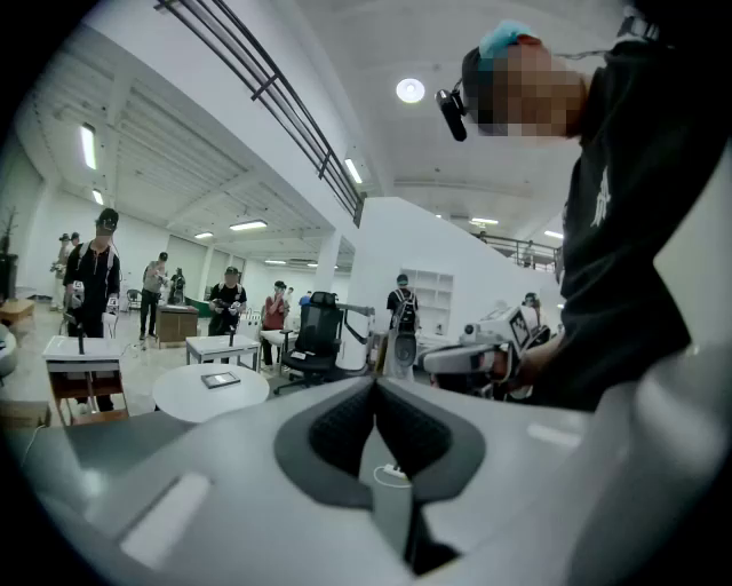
Q: Give the pixel coordinates of a black office chair.
A: (313,337)
Q: Checking: how far is the surface at (451,261) from the surface at (426,226)?
A: 0.95 meters
